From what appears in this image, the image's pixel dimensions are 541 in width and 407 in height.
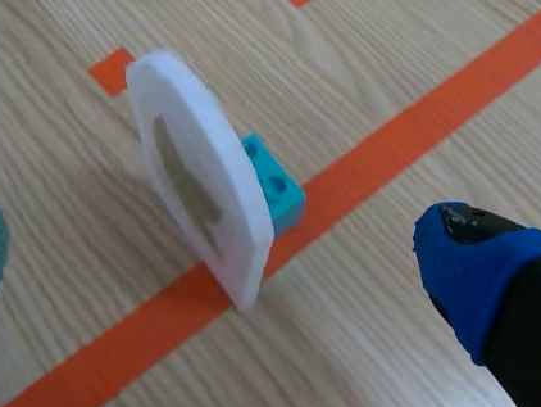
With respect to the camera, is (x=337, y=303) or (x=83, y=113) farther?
(x=83, y=113)

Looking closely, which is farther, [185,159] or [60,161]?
[60,161]

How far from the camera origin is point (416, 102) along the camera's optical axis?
8.24 inches

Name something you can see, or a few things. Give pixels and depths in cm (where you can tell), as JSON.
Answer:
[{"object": "card", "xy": [204, 186], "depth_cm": 12.5}, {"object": "teal block", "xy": [272, 188]}]

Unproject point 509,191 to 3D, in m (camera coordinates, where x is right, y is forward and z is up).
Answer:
(0.091, 0.193, 0.004)

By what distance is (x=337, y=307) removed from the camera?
0.17 metres

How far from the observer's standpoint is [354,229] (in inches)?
7.30

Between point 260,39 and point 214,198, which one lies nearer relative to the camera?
point 214,198

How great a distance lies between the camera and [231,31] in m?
0.23

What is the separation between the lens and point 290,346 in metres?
0.17

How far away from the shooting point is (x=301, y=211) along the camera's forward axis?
0.18m

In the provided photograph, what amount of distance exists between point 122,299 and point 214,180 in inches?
3.16

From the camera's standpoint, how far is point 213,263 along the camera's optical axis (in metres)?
0.17

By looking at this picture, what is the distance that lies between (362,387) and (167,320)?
6.8 cm

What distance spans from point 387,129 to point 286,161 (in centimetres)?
4.4

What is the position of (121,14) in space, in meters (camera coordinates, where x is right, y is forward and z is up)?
(-0.069, 0.229, 0.087)

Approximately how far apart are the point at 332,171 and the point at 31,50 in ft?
0.47

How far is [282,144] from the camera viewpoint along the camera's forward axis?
20.1 centimetres
